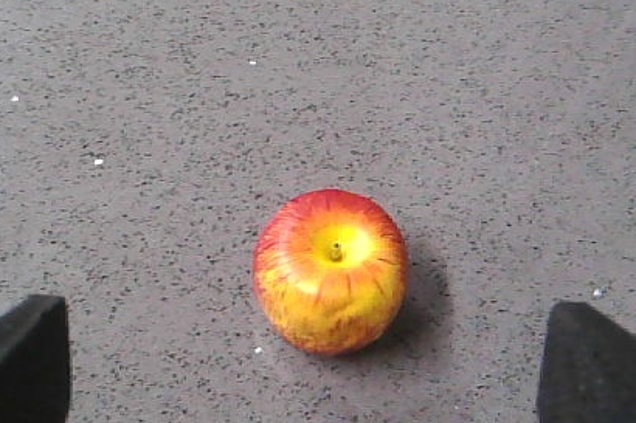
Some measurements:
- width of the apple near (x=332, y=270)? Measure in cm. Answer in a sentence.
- In reality, the apple near (x=332, y=270) is 7.0 cm wide.
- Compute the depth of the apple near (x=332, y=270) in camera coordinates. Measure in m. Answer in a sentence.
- Along the camera's viewing axis, the apple near (x=332, y=270) is 0.336 m out.
